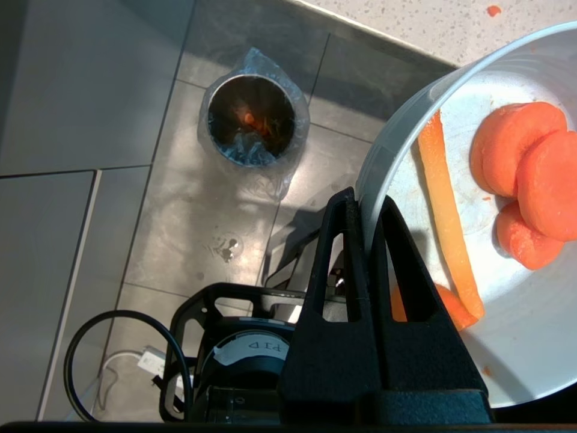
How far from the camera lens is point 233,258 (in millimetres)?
1144

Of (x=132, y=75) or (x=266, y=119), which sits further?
(x=266, y=119)

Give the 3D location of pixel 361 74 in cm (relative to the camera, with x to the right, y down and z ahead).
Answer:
(19.9, -39.4, 107.7)

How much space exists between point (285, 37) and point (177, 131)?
0.38 metres

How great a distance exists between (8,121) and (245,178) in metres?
0.70

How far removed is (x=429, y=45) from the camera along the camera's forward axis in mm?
327

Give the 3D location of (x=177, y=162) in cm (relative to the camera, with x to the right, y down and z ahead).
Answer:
(-30.1, -14.5, 108.1)

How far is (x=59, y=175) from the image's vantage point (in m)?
0.56

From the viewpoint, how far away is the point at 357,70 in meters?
1.07

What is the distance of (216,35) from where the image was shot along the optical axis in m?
1.02

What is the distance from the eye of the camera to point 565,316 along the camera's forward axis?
18.0 cm

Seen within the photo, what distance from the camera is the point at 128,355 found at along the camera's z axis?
1171 millimetres

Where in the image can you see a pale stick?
[447, 211]

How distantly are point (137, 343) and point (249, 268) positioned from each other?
389mm

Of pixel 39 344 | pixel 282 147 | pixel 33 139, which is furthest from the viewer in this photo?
pixel 282 147

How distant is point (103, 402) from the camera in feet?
3.90

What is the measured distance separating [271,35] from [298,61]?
0.09m

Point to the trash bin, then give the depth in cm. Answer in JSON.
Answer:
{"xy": [251, 117], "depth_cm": 89.3}

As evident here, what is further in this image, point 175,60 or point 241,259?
point 241,259
